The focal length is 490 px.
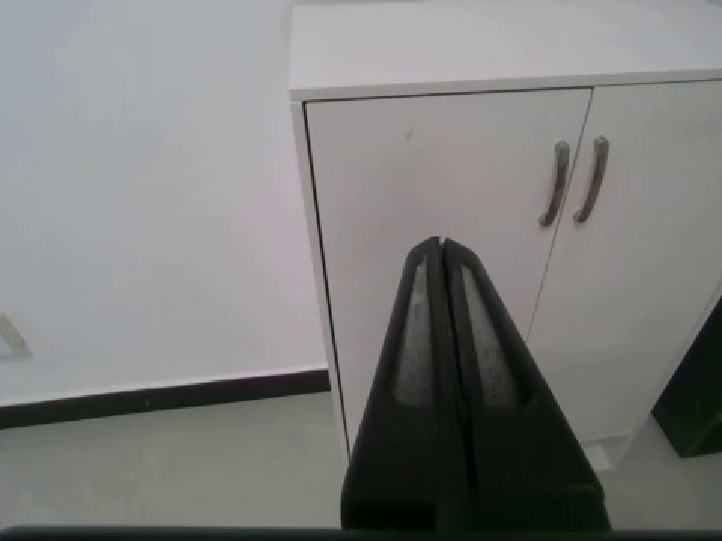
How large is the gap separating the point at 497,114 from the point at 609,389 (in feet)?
1.719

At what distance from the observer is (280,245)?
840mm

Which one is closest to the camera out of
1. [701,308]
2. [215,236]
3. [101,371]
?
[701,308]

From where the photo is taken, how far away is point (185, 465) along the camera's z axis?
0.999 metres

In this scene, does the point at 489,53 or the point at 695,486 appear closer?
the point at 489,53

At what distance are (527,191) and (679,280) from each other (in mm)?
276

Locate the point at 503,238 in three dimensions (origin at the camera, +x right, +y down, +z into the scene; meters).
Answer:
(0.150, -0.034, 0.509)

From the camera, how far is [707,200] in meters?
0.506

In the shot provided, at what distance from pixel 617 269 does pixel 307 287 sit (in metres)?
0.522

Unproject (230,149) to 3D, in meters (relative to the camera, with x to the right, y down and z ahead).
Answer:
(-0.185, -0.174, 0.727)

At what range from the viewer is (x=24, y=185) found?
2.435 ft

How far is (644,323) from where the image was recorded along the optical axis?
25.00 inches

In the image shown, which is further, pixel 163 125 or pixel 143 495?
pixel 143 495

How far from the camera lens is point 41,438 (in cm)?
106.0

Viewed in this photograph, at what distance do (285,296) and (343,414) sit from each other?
306mm

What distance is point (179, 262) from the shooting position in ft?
2.785

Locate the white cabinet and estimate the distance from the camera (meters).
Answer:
(432, 151), 0.434 meters

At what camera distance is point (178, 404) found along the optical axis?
106.7cm
